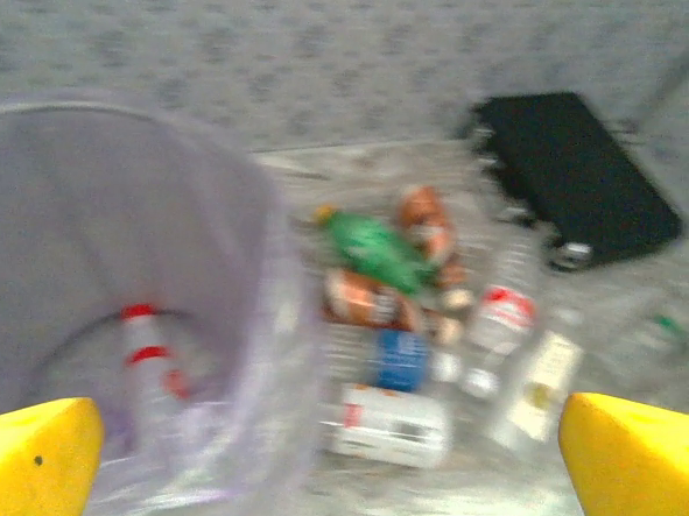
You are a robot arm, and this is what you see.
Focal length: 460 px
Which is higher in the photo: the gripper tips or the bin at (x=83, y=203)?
the bin at (x=83, y=203)
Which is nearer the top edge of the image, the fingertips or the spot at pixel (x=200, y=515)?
the fingertips
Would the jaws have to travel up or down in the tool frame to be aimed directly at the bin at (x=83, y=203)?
down
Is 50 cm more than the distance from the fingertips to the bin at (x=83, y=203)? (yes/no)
yes
